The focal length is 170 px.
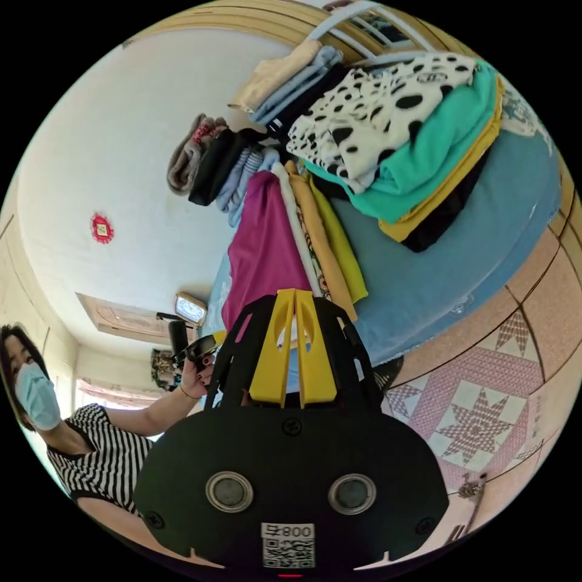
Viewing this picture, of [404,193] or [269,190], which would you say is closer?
[404,193]

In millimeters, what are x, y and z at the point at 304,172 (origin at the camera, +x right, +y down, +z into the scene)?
(26, -307, 359)

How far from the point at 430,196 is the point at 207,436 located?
0.725ft

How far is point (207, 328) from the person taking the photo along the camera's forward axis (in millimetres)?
1678

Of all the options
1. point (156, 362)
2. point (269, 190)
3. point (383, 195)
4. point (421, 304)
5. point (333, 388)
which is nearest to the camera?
point (333, 388)

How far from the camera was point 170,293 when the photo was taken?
1.581 metres

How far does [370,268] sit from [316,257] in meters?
0.081

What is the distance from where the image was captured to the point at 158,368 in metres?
2.373

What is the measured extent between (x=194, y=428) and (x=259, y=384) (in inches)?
1.21

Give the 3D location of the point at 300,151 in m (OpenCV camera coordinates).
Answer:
(0.013, -0.288, 0.269)

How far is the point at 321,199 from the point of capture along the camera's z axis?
28.8cm

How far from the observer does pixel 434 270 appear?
16.1cm

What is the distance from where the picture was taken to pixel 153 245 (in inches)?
43.43

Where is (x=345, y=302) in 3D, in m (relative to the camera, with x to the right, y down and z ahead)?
(0.065, 0.008, 0.206)

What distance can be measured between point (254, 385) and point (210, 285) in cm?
179.6

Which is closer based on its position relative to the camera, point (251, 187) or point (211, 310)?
point (251, 187)

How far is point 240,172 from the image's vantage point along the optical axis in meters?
0.520

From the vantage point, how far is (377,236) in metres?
0.221

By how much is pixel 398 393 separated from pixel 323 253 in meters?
0.759

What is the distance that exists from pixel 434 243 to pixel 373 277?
0.314ft

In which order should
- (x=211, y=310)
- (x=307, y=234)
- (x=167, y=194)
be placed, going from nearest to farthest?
(x=307, y=234) → (x=167, y=194) → (x=211, y=310)

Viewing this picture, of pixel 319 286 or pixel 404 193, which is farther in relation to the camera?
pixel 319 286

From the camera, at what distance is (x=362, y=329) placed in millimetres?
250
